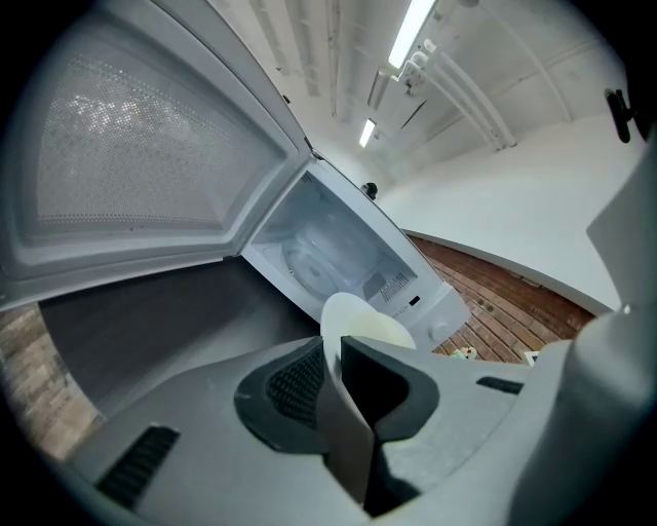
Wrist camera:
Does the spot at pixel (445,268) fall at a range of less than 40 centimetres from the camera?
nope
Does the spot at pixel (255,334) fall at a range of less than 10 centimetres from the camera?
nope
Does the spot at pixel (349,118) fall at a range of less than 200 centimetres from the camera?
nope
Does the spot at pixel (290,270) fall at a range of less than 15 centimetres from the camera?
nope
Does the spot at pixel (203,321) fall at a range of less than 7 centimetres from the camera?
nope
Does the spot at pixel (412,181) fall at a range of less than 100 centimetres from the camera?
nope
